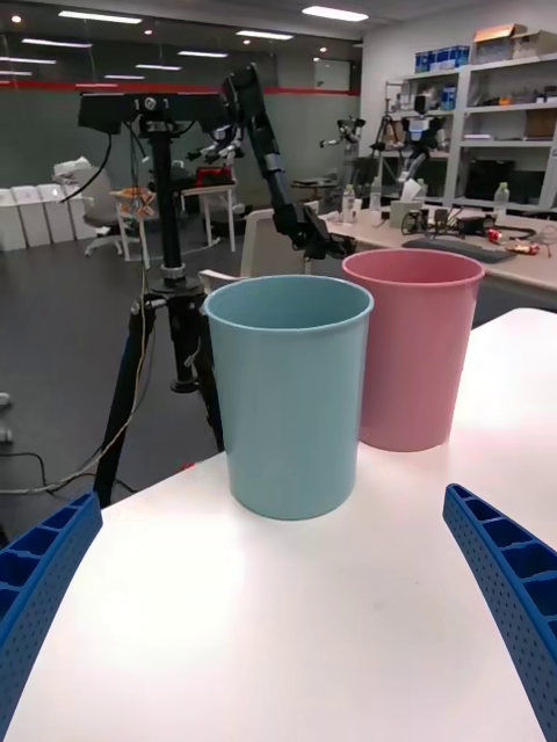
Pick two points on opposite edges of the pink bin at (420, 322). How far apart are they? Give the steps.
Actual size ≈ 26.4 cm
Edge pixels: (413, 249), (413, 450)
Size in pixels = 450 - 249 = 201 px
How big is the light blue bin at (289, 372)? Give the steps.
Actual size ≈ 26.4 cm
Edge pixels: (266, 514), (291, 276)
Size in pixels = sqrt((291 - 266)^2 + (514 - 276)^2) = 239 px
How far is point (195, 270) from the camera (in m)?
4.543
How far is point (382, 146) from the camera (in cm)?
603.1
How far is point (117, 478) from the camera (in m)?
1.861
